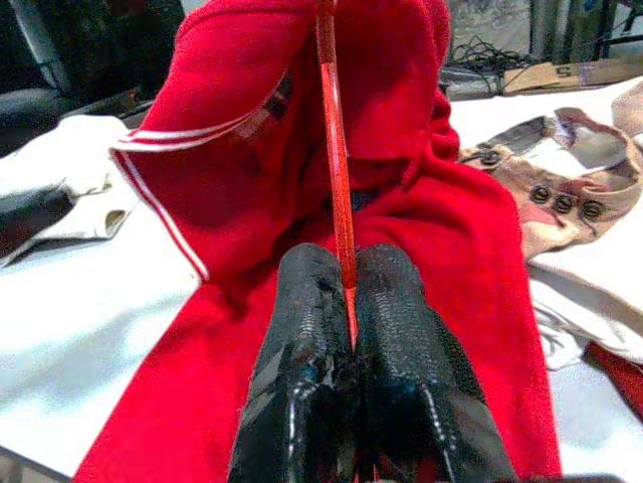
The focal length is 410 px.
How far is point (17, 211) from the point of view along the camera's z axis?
209 millimetres

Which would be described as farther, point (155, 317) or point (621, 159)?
point (155, 317)

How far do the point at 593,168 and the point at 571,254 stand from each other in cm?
6.7

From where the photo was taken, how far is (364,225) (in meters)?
0.263

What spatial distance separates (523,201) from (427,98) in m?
0.083

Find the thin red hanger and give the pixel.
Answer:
(337, 162)

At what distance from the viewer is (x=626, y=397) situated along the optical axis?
0.208m

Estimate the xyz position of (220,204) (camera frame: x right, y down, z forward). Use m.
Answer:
(-0.060, -0.018, 0.240)

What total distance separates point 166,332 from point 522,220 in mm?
254

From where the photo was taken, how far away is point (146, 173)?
210 mm

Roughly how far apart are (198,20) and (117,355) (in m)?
0.238

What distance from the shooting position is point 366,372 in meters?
0.062

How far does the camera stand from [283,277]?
3.26 inches

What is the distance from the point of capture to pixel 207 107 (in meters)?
0.191

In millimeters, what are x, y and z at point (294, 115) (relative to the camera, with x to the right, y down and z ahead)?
(-16, -68, 233)

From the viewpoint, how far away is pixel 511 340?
200mm

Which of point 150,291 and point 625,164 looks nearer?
point 625,164
